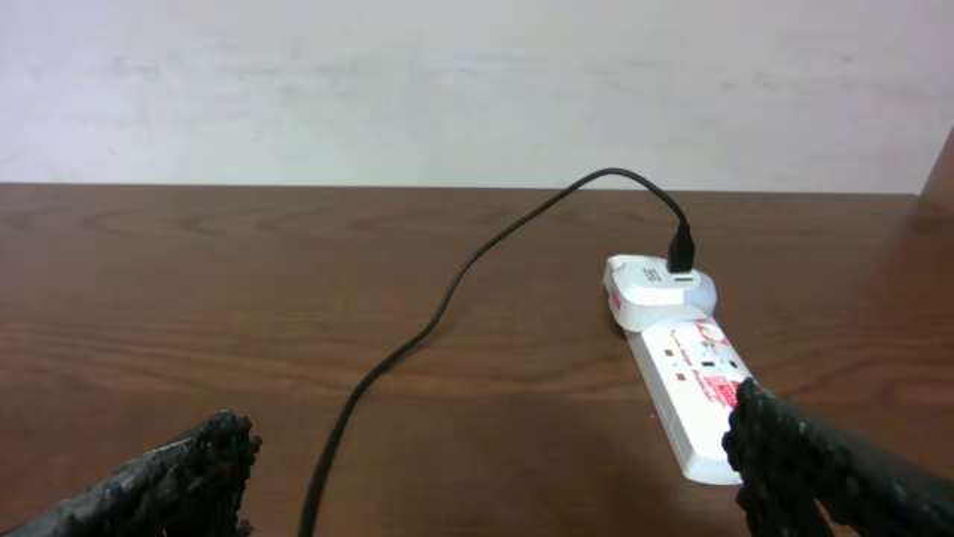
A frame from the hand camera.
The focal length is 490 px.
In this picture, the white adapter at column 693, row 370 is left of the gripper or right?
Right, no doubt.
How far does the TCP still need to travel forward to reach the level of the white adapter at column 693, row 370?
180 mm ahead.
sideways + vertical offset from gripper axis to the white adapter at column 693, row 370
Move the gripper 140 mm right and 116 mm down.
